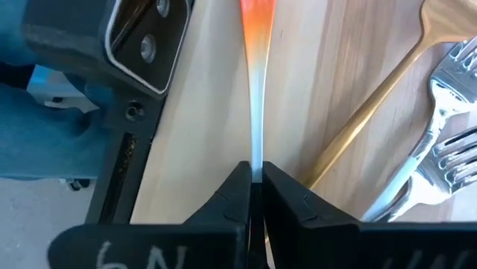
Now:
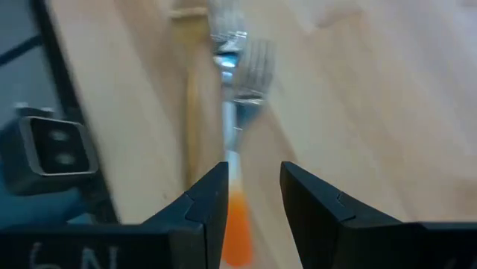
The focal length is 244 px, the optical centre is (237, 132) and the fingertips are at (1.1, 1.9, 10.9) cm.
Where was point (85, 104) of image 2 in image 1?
out of view
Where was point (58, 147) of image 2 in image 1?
[152, 22]
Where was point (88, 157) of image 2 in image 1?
[172, 69]
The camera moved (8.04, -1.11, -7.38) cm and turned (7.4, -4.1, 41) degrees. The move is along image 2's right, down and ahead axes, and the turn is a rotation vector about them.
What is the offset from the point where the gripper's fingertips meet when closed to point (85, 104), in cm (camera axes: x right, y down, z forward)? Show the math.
In image 1: out of view, so can't triangulate
Depth by eye ≈ 20.4 cm
Right of the camera ≈ -12.9 cm
Down from the camera ≈ -2.3 cm
From the fingertips = (right, down, depth) - fingertips = (-12.9, -2.3, 20.4) - (1.1, 1.9, 10.9) = (-14.0, -4.2, 9.5) cm
Between the fingers? no
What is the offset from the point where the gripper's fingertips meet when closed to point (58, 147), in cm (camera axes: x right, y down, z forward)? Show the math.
In image 1: (152, 22)
Lens distortion: small
Without the rotation = (152, 22) rotated by (-7.4, 4.1, -41) degrees = (135, 129)
Disparity in x = 135 - 58 = 77 px
Pixels from centre = 135 - 237 = -102 px
Depth = (focal length · move right - pixels from centre · move ahead) / disparity = (244 · 8.04 - (-102) · (-7.38)) / 77 = (1961.76 - 752.76) / 77 = 1209 / 77 = 15.7 cm
Right of the camera ≈ -11.7 cm
Down from the camera ≈ 1.0 cm
From the fingertips = (right, down, depth) - fingertips = (-11.7, 1.0, 15.7) - (1.1, 1.9, 10.9) = (-12.8, -0.9, 4.8) cm
Between the fingers? no
